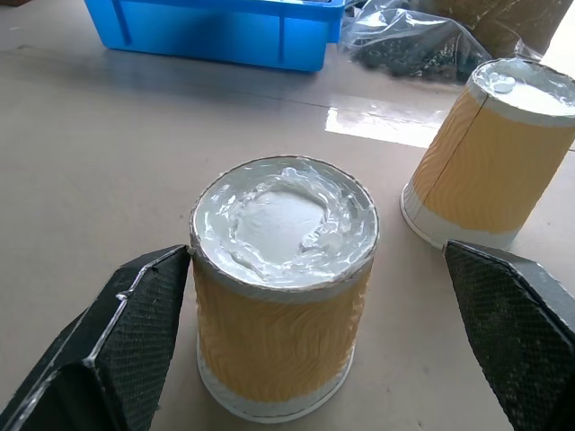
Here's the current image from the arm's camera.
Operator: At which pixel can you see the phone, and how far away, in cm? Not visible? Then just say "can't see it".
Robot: can't see it
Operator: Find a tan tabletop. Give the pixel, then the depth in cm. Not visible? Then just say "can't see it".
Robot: (100, 189), 21.7 cm
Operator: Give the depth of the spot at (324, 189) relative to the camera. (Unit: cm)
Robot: 10.5 cm.
